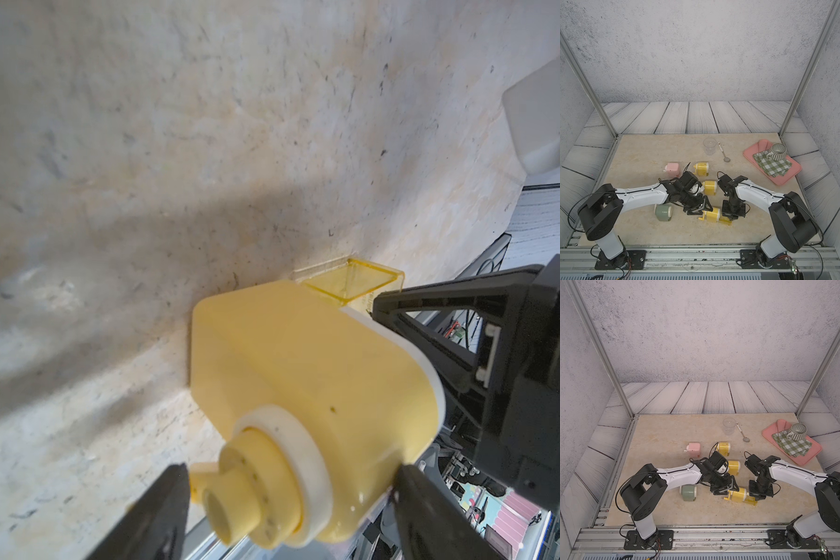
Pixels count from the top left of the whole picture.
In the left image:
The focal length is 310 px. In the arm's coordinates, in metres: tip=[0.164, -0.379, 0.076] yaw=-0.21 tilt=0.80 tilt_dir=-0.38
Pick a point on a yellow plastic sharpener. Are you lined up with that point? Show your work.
Yellow plastic sharpener: pixel (309, 368)
Where the gripper would land if lowered straight down: (207, 392)
Offset right in the image ≈ 0.015 m
Offset up in the image ≈ 0.026 m
Image right, in the arm's axes = (cos(yaw), sin(yaw)) = (cos(-0.21), sin(-0.21)) = (0.978, -0.208)
Image up, in the arm's axes = (-sin(yaw), cos(yaw)) = (0.208, 0.978)
Move = offset right · image right + offset up · image up = 0.015 · (0.978, -0.208) + 0.026 · (0.208, 0.978) = (0.020, 0.022) m
Target = tip + move = (0.164, -0.379) + (0.020, 0.022) = (0.184, -0.357) m
Distance to move = √(0.020² + 0.022²) = 0.030 m
Lined up (within 0.02 m)? 0.030 ≥ 0.02, so no
